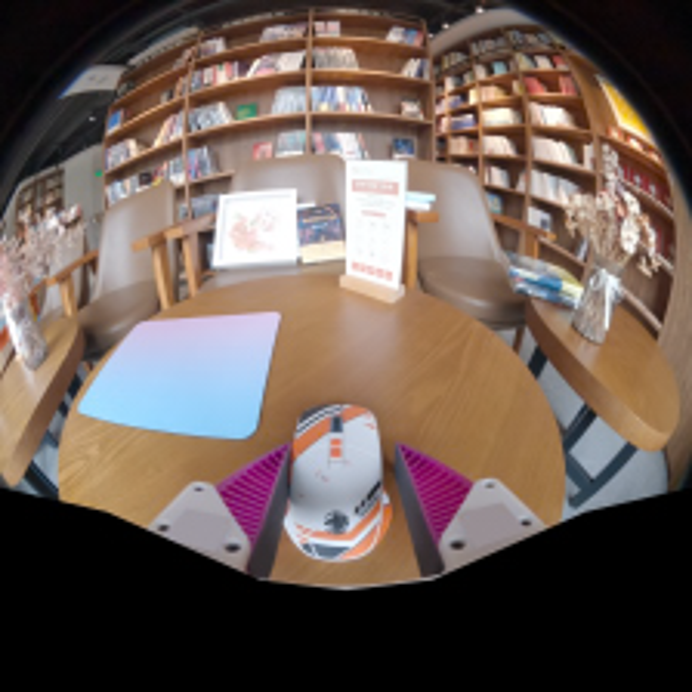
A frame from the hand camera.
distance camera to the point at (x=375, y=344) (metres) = 0.32
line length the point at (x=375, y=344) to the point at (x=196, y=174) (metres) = 1.89
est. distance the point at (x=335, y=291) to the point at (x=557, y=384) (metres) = 1.17
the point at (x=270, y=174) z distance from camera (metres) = 0.84
